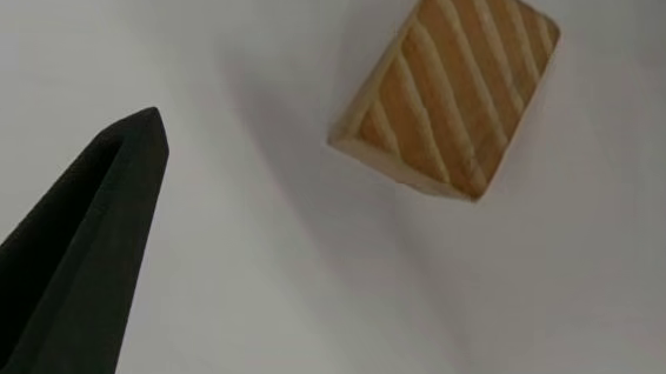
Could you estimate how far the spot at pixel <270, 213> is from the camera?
18.6 cm
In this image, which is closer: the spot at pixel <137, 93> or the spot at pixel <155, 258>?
The spot at pixel <137, 93>
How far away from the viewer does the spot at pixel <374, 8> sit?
14.2 cm
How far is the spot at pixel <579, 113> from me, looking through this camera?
14.7 cm
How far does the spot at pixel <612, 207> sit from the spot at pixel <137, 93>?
10.7 cm
